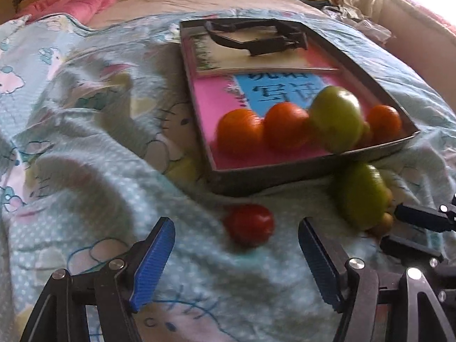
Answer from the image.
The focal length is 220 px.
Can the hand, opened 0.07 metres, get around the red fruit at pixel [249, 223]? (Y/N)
Y
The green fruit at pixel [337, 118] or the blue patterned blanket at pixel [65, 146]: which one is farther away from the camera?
The blue patterned blanket
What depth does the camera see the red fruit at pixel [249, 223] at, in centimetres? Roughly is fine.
13 centimetres
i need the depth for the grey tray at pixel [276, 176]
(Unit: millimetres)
143 millimetres
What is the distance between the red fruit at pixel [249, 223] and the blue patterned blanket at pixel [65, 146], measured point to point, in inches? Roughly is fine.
7 inches
